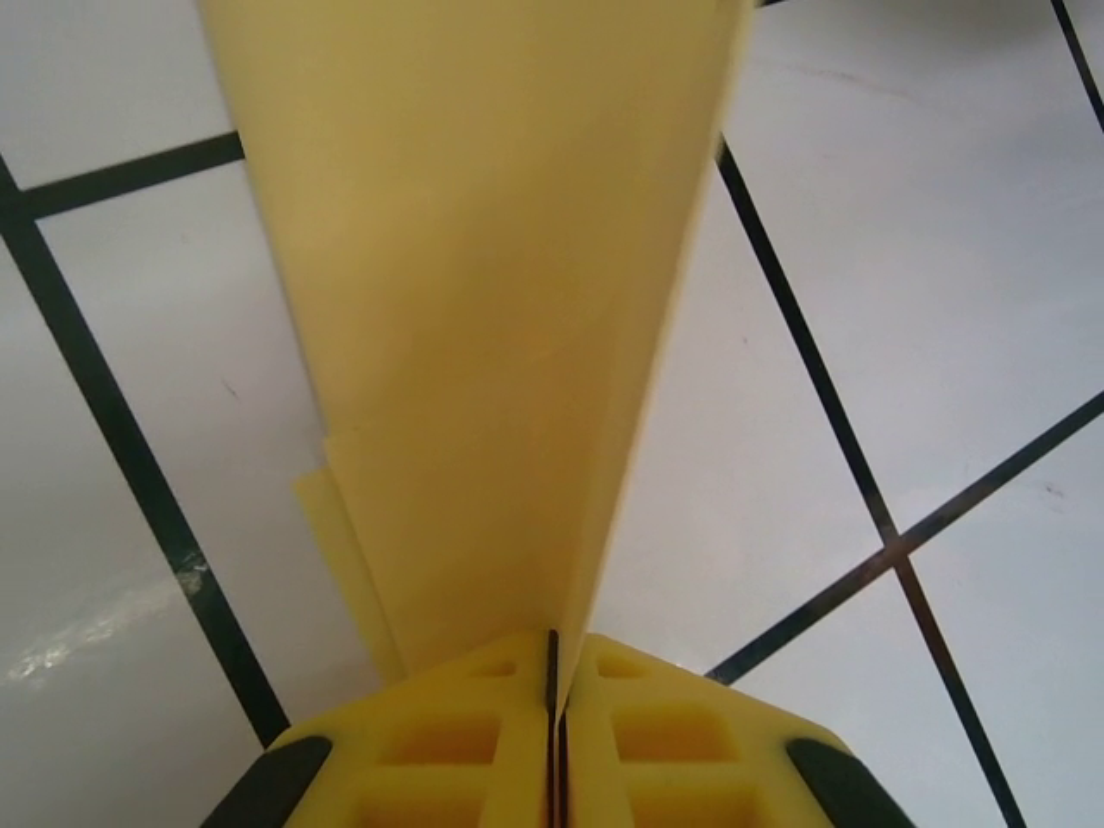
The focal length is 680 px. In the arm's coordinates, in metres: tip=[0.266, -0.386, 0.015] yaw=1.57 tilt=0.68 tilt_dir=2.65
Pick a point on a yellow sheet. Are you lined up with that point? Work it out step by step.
Yellow sheet: pixel (476, 171)
Going straight down, the gripper lands at: (547, 659)
Gap right in the picture ≈ -0.013 m
Gap up in the picture ≈ 0.069 m
Picture right, in the arm's axes = (cos(yaw), sin(yaw)) = (cos(1.57), sin(1.57)) = (0.001, 1.000)
Picture up, in the arm's axes = (-sin(yaw), cos(yaw)) = (-1.000, 0.001)
Move = gap right × picture right + gap up × picture up = -0.013 × (0.001, 1.000) + 0.069 × (-1.000, 0.001) = (-0.069, -0.013) m
Goal = tip + move = (0.266, -0.386) + (-0.069, -0.013) = (0.197, -0.399) m
Distance to move = √((-0.069)² + (-0.013)²) = 0.070 m
Lined up (within 0.02 m)? 0.070 ≥ 0.02, so no
